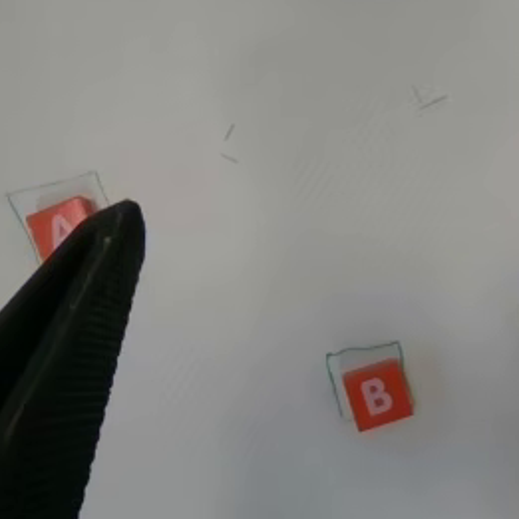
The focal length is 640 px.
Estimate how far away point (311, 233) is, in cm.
34.4
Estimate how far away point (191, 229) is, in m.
0.34
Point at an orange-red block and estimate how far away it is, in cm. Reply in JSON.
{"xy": [52, 223], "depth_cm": 32.3}
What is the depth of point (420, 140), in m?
0.35
